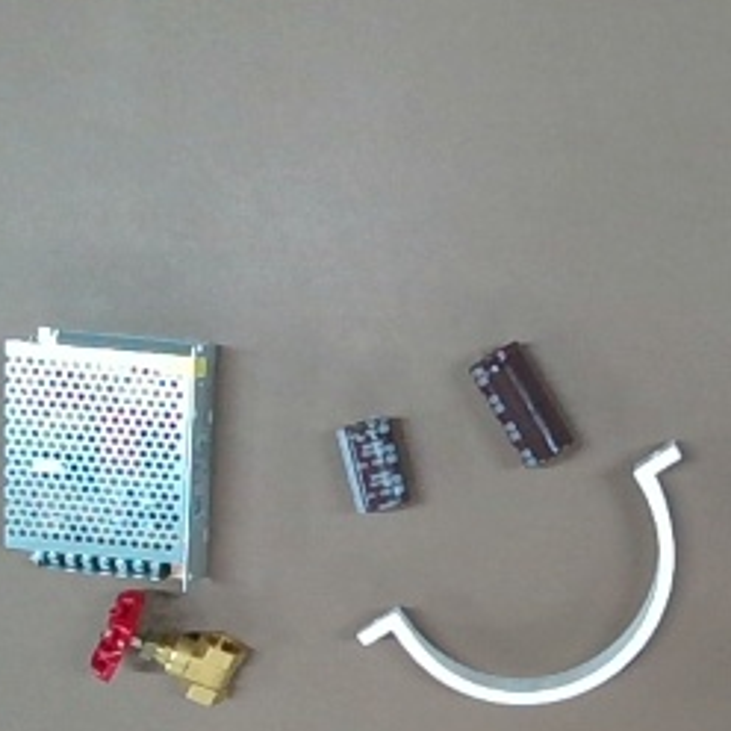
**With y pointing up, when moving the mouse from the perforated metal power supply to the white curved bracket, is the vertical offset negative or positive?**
negative

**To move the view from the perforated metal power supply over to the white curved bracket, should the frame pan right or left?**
right

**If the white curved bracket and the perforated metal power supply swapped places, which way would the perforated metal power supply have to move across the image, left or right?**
right

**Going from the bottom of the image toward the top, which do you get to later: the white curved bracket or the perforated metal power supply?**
the perforated metal power supply

